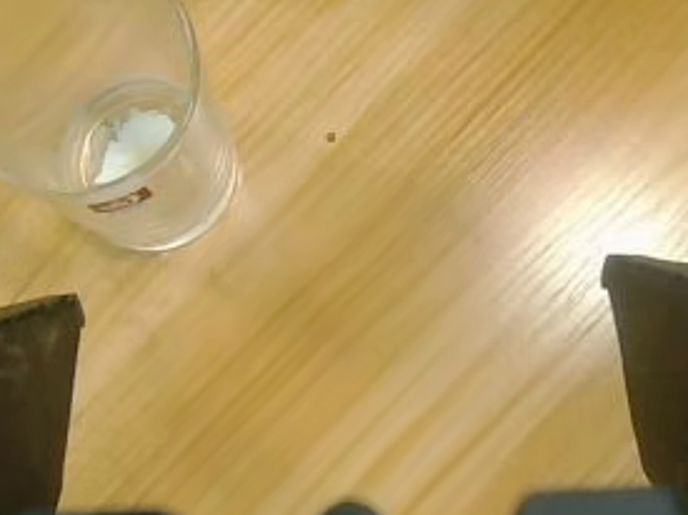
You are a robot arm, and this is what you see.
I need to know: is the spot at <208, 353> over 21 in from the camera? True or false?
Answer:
False.
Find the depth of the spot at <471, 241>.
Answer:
Around 0.280 m.
